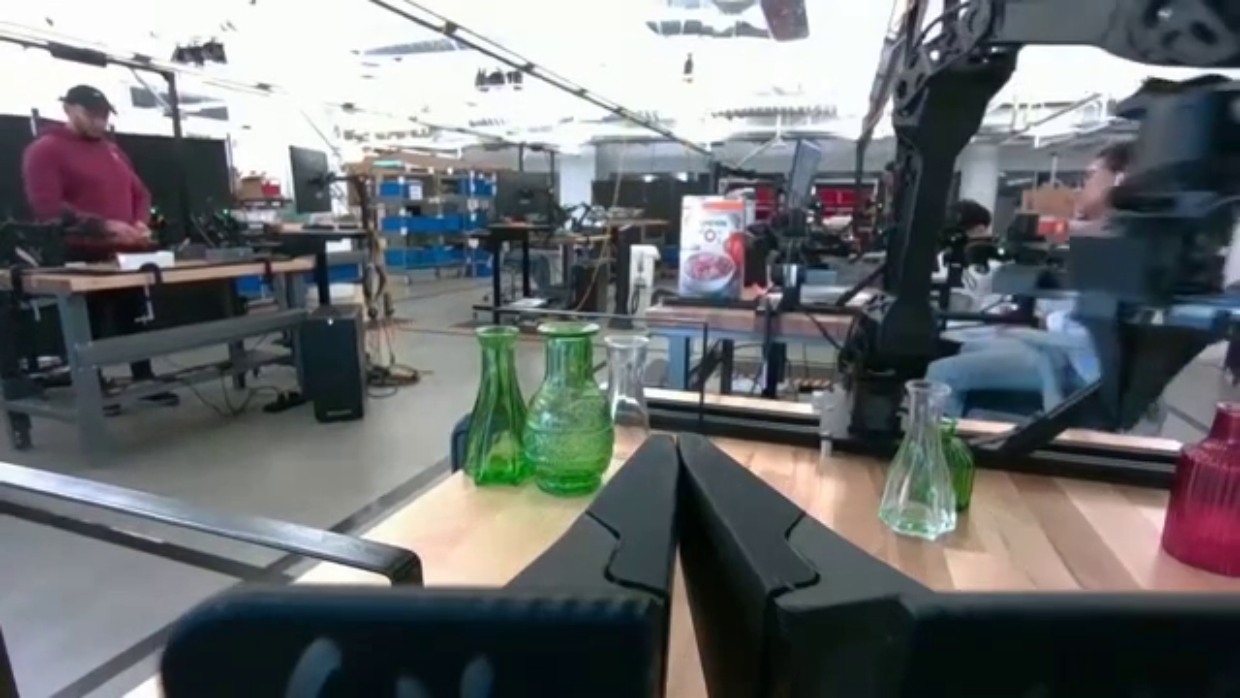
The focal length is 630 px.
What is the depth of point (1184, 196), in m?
0.370
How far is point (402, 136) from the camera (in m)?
5.217
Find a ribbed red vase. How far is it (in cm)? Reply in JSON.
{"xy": [1204, 507], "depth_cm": 49.5}
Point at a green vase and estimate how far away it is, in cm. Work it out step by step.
Location: (570, 433)
Edge pixels: (568, 322), (568, 495)
Size in pixels = 495 − 322 = 173 px
True size ≈ 13.9 cm
Distance = focal length × true size / size in pixels = 630 × 13.9 / 173 = 50.6 cm
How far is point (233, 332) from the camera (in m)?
3.394
